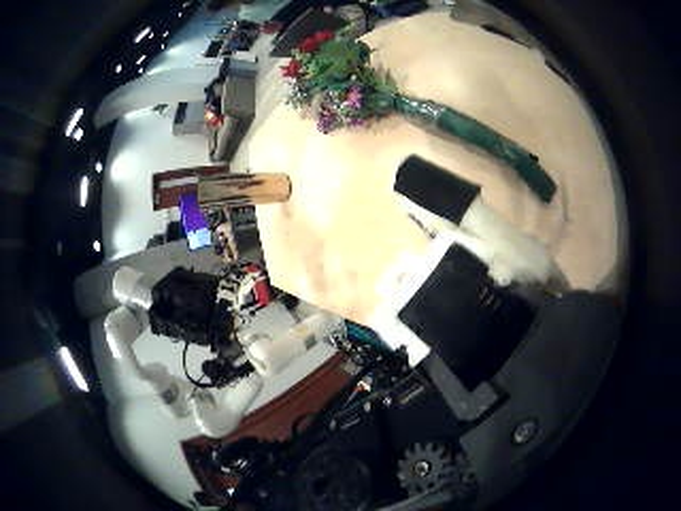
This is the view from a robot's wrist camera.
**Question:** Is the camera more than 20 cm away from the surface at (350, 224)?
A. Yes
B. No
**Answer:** A.

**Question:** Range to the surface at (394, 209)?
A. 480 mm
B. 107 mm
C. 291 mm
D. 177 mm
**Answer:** C.

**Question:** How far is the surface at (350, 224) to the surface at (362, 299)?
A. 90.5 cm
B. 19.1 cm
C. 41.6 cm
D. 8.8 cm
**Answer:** B.

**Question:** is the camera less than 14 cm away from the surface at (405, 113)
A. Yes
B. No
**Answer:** B.

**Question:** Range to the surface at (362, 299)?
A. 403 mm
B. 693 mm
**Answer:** A.

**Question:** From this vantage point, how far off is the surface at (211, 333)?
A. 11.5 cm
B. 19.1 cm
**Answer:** B.

